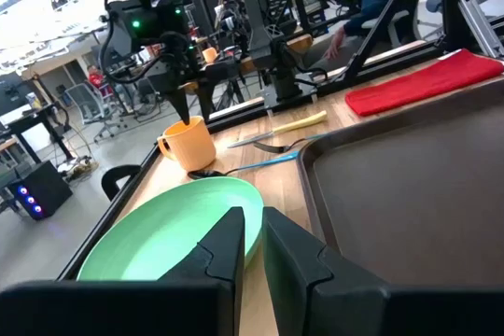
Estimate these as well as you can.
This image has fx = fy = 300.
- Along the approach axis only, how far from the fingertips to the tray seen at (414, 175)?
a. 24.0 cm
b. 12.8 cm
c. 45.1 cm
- a. 24.0 cm
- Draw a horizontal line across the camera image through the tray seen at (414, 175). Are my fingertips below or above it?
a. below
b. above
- a. below
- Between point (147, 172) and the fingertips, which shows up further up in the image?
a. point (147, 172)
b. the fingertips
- a. point (147, 172)
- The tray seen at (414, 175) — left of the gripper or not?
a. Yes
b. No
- b. No
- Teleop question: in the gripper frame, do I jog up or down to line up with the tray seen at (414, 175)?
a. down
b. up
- a. down
